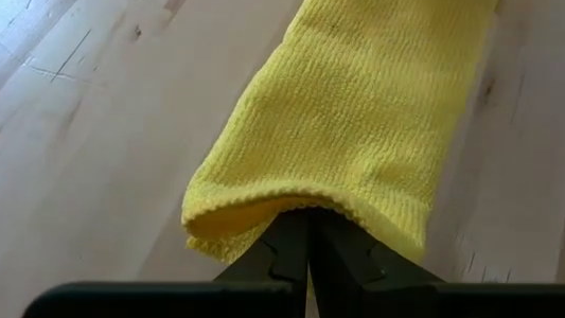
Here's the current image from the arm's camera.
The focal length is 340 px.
depth from camera for the spot at pixel (233, 99)
Answer in inches.
5.4 inches
Please report the distance between the lens and the spot at pixel (370, 267). Answer in inches.
2.5 inches
Depth check: is the spot at pixel (364, 31) in front of the spot at pixel (522, 101) from the camera's point of view?
yep
Now determine: the spot at pixel (532, 112) or the spot at pixel (331, 95), which is farther from the camera?
the spot at pixel (532, 112)
